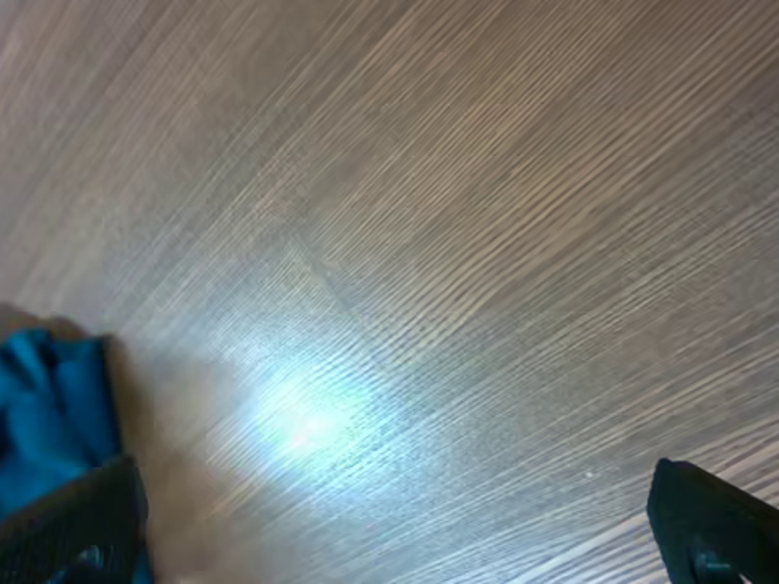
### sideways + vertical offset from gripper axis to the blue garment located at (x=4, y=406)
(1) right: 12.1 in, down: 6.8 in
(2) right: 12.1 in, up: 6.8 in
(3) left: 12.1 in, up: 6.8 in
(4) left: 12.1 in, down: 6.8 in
4

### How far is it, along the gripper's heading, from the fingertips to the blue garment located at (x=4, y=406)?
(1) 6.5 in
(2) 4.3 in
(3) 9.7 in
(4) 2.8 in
3

